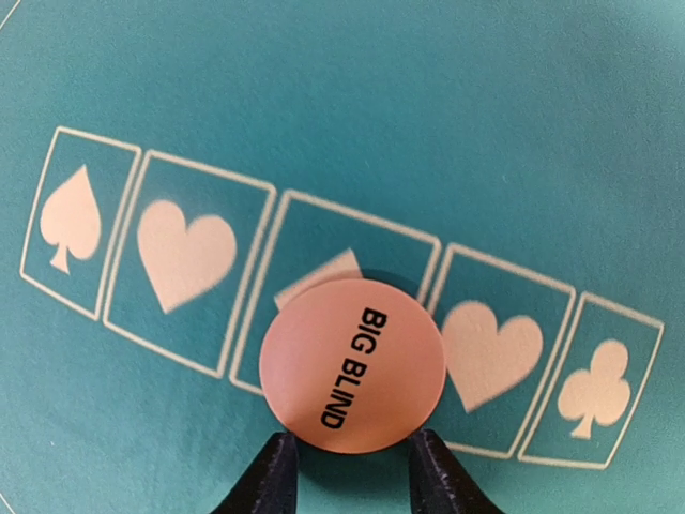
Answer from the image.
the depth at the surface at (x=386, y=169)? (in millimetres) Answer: 93 millimetres.
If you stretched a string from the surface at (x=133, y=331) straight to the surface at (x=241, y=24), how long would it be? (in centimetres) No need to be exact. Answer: 10 centimetres.
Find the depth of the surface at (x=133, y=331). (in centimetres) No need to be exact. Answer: 9 centimetres.
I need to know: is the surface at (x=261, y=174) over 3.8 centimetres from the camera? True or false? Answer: True.
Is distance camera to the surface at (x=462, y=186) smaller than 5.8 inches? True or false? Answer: True.
